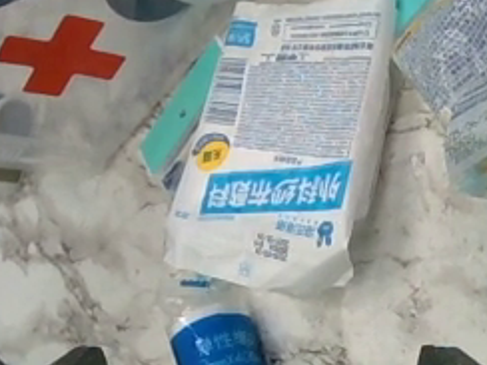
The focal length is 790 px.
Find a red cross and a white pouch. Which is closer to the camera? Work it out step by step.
Red cross: at (68, 52), depth ≈ 35.0 cm
White pouch: at (274, 192), depth ≈ 29.5 cm
Depths: 29.5 < 35.0
Closer: white pouch
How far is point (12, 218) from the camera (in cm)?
55.9
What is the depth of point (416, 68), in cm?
25.7
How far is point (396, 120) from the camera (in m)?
0.287
